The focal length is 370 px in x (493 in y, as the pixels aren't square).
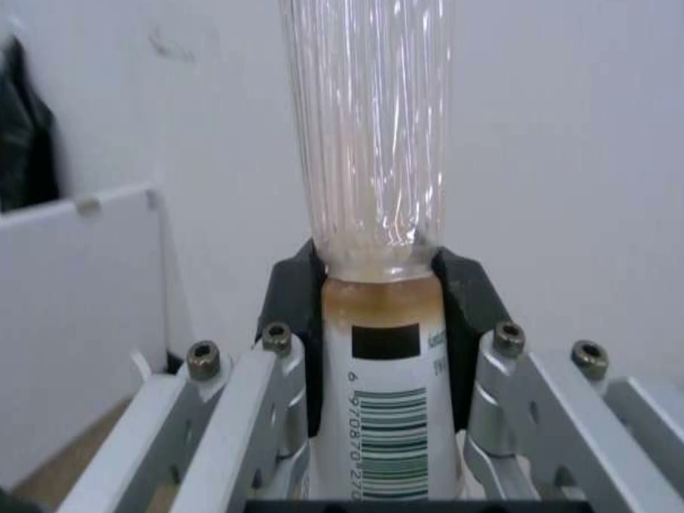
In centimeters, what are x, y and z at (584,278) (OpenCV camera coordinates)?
(38.7, 2.6, 58.3)

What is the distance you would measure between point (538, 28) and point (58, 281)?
919 mm

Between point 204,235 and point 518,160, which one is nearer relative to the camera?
point 518,160

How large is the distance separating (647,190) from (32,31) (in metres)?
1.410

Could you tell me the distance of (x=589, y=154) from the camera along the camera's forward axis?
1.782ft

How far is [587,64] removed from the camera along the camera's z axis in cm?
52.0

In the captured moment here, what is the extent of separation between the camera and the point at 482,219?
0.630 meters

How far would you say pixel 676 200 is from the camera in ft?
1.680

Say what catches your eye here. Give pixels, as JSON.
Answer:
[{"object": "clear bottle", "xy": [376, 141]}]

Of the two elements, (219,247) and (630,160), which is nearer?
(630,160)

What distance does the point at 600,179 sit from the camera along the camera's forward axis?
0.544 m

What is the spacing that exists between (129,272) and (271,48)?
1.706 feet

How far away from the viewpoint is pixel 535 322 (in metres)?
0.630

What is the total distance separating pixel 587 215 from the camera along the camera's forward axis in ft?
1.843

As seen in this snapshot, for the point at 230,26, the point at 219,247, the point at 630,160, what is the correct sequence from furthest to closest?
1. the point at 219,247
2. the point at 230,26
3. the point at 630,160

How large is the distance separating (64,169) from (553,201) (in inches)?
48.67

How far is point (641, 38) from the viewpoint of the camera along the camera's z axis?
0.490m

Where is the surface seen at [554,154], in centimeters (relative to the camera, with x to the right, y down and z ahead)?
(32.6, -11.8, 56.2)
